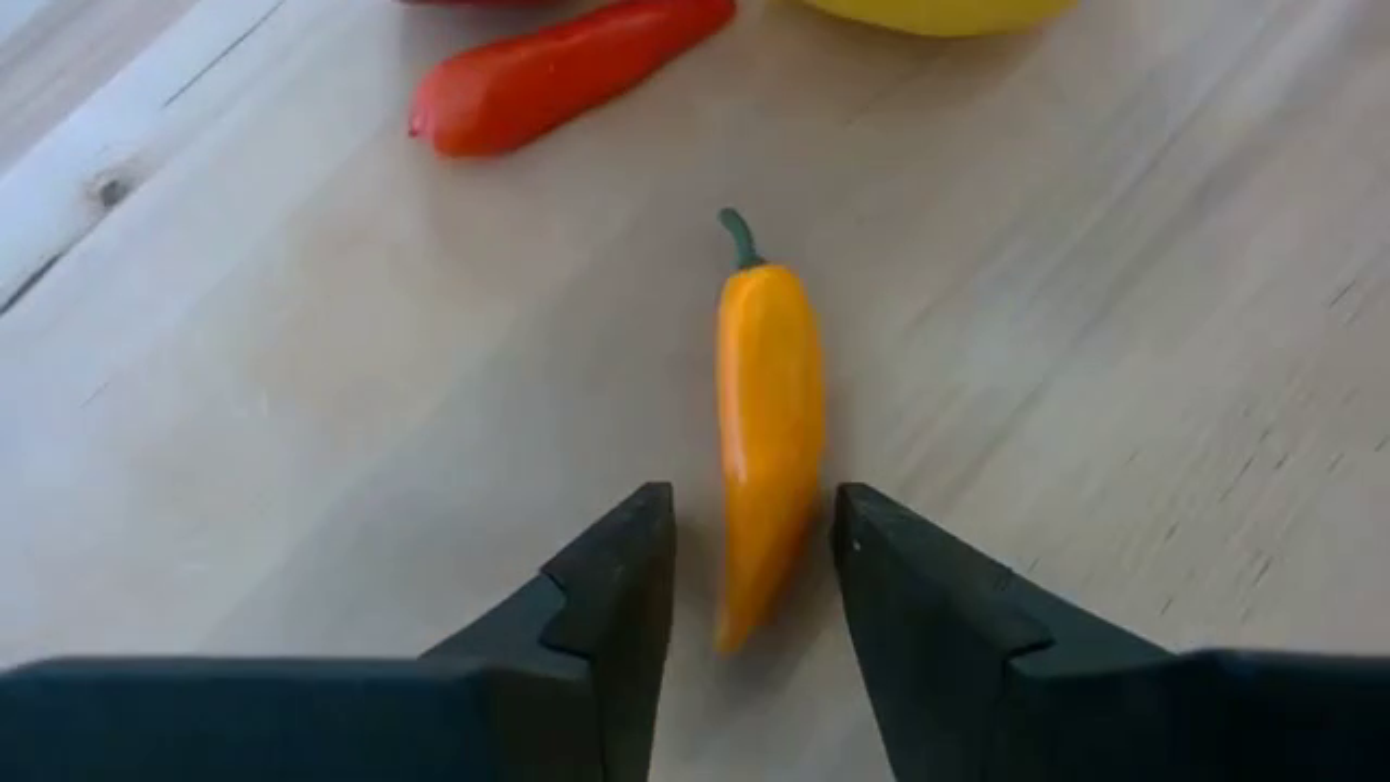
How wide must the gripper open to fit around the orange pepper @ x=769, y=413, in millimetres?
About 15 mm, judging by the image.

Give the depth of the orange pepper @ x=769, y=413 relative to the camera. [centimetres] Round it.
Close to 10 cm.

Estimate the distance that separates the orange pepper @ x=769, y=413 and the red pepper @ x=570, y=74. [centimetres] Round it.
About 6 cm, straight-line.

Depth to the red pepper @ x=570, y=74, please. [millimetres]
114 mm.

